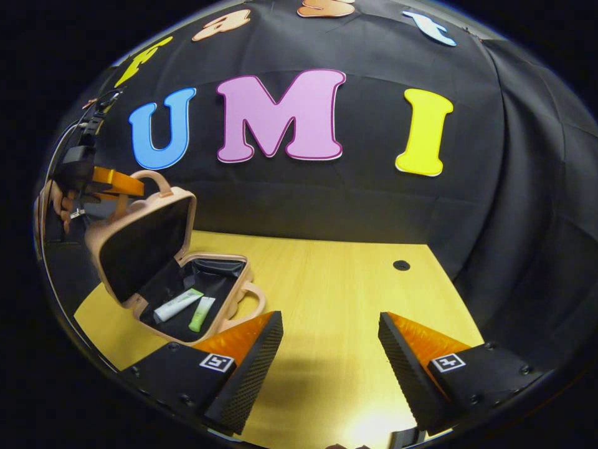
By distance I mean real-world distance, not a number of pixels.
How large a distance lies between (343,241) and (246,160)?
444 mm

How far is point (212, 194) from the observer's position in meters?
0.63

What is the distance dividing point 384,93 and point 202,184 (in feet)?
2.09

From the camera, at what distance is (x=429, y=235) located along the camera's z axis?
0.62m

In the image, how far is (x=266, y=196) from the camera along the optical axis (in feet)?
2.02

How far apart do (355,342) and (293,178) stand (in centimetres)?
50.3

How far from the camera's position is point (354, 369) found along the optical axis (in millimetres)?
258

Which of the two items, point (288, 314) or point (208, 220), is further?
point (208, 220)

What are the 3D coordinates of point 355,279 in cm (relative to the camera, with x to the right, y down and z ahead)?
(15.3, 17.1, 50.8)

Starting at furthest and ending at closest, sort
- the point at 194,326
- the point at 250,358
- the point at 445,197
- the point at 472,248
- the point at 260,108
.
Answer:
the point at 472,248
the point at 445,197
the point at 260,108
the point at 194,326
the point at 250,358

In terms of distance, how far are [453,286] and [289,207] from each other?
0.57m

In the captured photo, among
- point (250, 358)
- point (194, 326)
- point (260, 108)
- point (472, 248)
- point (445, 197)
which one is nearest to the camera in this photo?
point (250, 358)

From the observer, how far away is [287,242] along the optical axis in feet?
2.34

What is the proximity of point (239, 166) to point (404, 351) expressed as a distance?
0.61m

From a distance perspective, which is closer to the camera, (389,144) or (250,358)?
(250,358)

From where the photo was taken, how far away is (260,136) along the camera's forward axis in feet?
1.65

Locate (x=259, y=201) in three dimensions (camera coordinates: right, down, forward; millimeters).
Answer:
(-129, -83, 631)

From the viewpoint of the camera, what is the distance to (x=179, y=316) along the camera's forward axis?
0.38m

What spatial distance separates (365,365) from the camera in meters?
0.26

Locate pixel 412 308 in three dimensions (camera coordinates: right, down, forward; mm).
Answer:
(264, 229, 377)

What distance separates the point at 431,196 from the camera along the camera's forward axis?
1.759 feet

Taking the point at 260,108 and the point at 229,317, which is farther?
the point at 260,108

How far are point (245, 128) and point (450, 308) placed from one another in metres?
0.77
